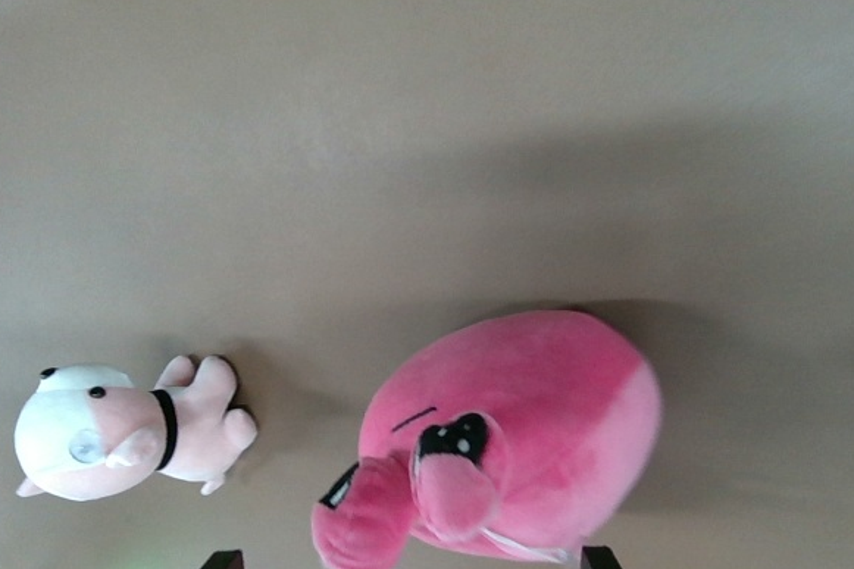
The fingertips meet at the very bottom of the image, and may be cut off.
Measured sideways from the fingers, the position of the dark collar located at 171,428 is 23.3 cm left.
The along-axis distance from the fingertips to the toy located at 507,437 works out to 9.3 cm.
To be in line with the toy located at 507,437, the fingertips should slide 3.7 cm right.
In the eye-in-hand camera, the up/down gap between the gripper's aim and the toy located at 507,437 is 1.0 cm up.
Along the gripper's pointing direction, the dark collar located at 171,428 lies ahead of the fingertips by 33.4 cm.
